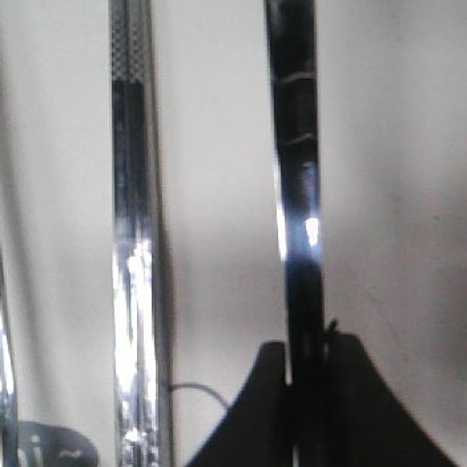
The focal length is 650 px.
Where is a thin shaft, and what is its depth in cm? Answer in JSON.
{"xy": [141, 363], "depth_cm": 15.7}
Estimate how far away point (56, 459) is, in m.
0.164
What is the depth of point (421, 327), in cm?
14.7
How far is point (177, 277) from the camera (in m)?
0.155
